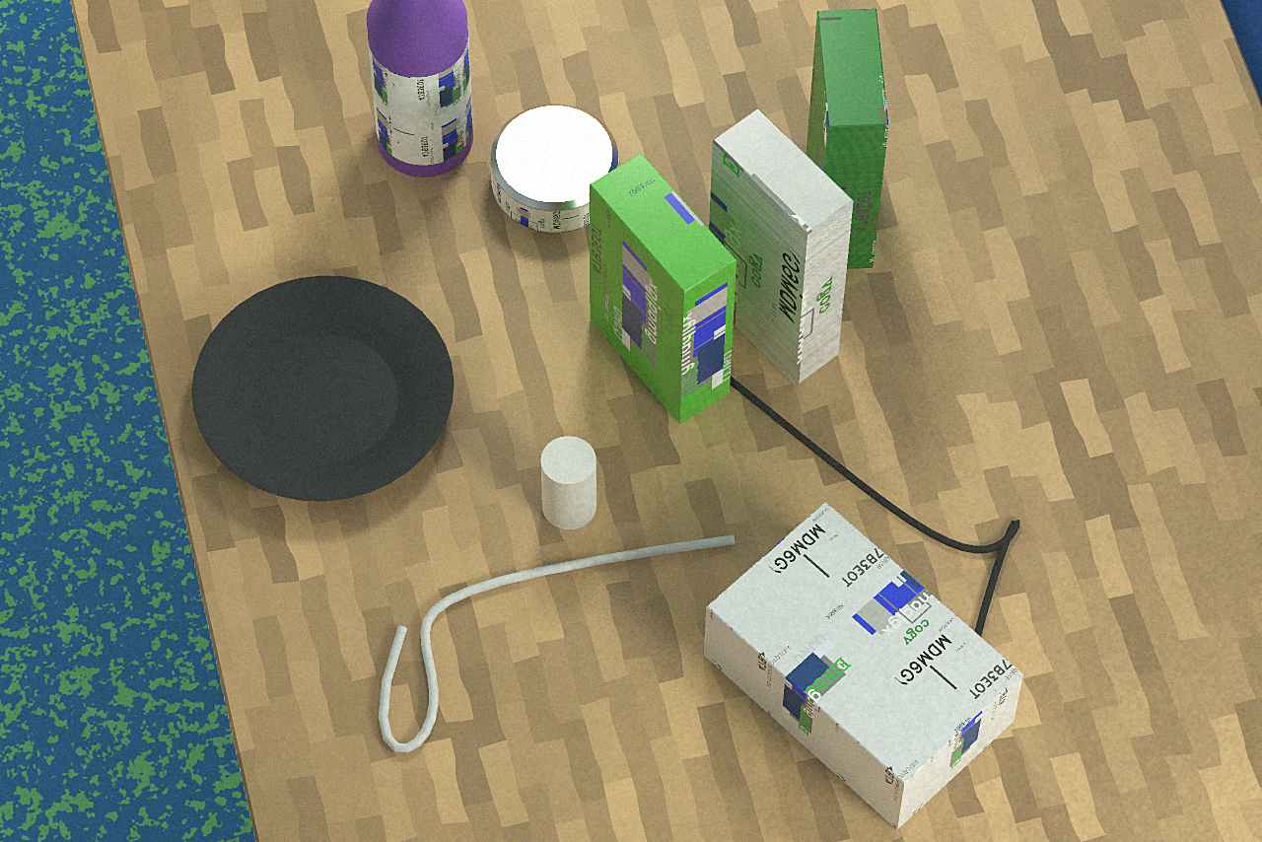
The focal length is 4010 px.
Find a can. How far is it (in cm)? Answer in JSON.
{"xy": [550, 166], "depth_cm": 265.5}
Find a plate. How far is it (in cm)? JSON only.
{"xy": [322, 388], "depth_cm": 260.4}
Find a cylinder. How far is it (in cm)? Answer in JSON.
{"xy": [569, 482], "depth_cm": 250.7}
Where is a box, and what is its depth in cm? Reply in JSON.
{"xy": [661, 288], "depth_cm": 248.7}
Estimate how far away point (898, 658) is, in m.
2.439
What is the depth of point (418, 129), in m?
2.642
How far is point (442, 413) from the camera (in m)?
2.579
